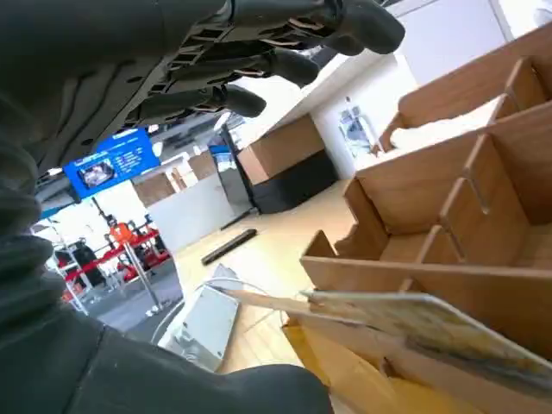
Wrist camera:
Comparing how far the spot at (424, 372) and the spot at (371, 286) are from the camera, the nearer is the spot at (424, 372).
Given the spot at (529, 323) and the spot at (381, 348), the farther one from the lens is the spot at (381, 348).
The distance from the camera to the spot at (423, 397) is 4.8 inches.
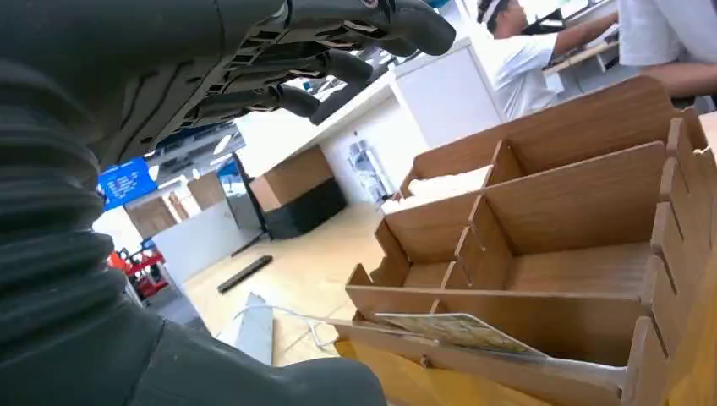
Given the spot at (693, 160) and the spot at (611, 90), the farther one from the lens is the spot at (611, 90).
The distance from the camera to the spot at (643, 313) is 5.1 inches.
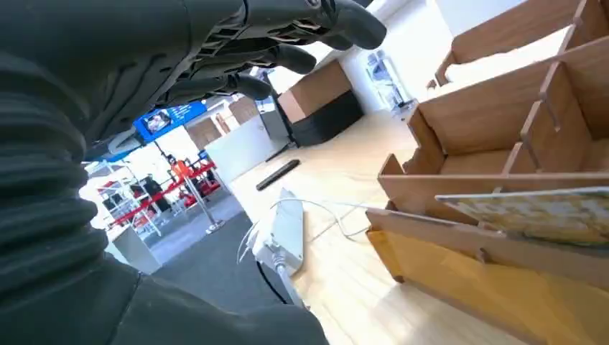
Given the spot at (416, 223) and the spot at (533, 196), the farther one from the lens is the spot at (416, 223).
The distance from the camera to the spot at (539, 200) is 3.2 inches.
